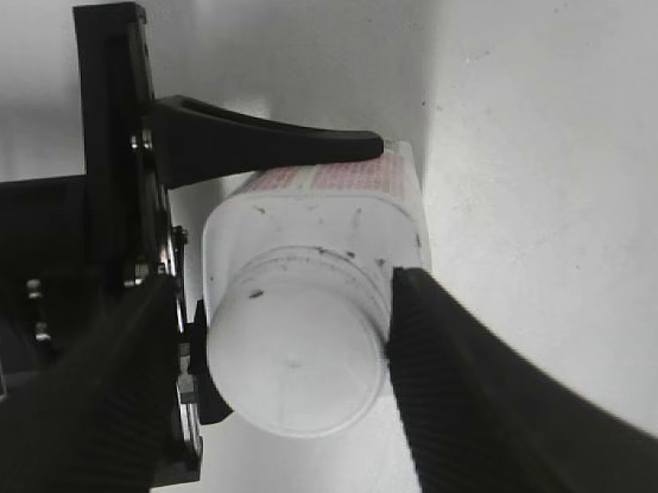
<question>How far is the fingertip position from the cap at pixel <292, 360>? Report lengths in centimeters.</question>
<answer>about 0.9 cm</answer>
